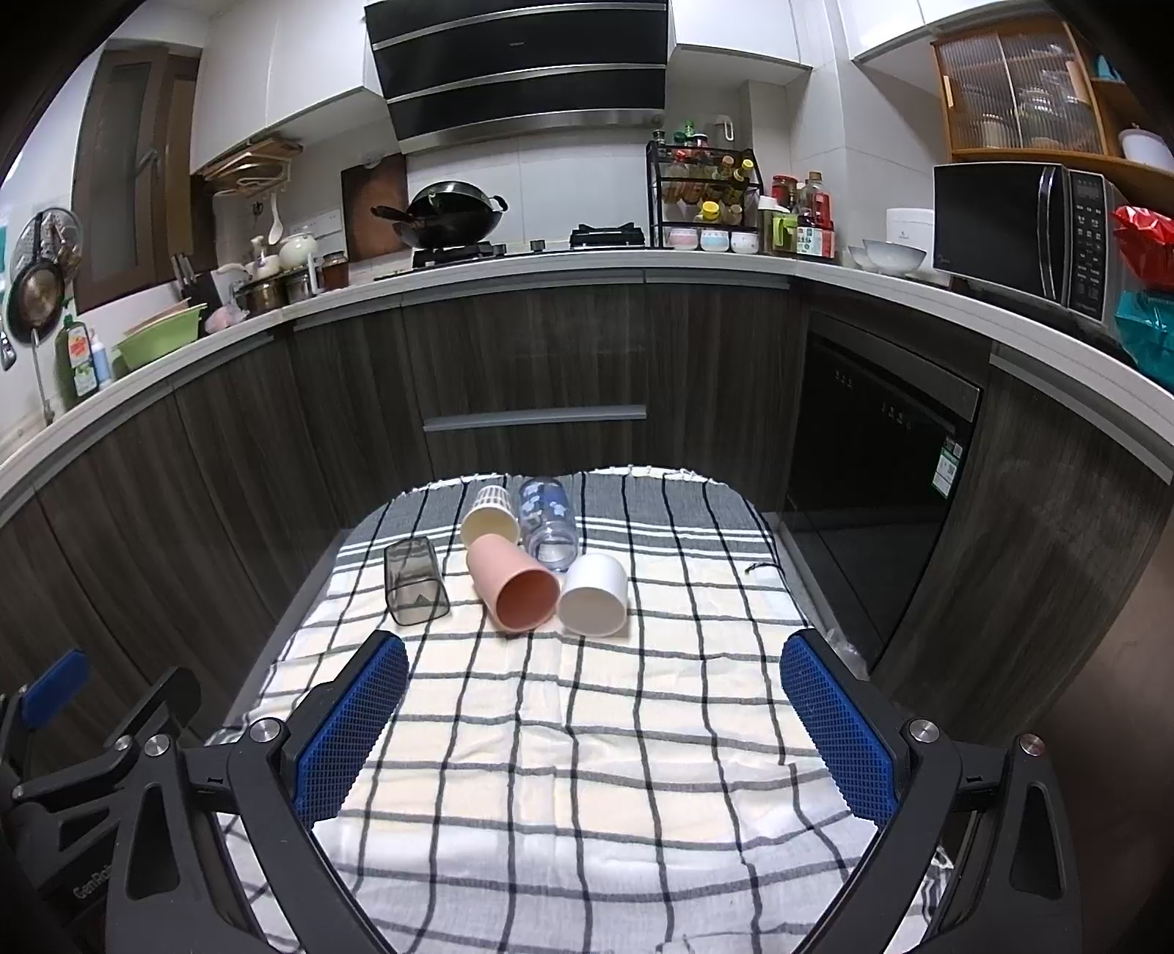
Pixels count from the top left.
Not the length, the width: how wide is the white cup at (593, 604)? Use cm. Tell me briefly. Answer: About 5.9 cm, judging by the image.
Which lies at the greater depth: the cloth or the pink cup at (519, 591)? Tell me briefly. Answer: Looks like the pink cup.
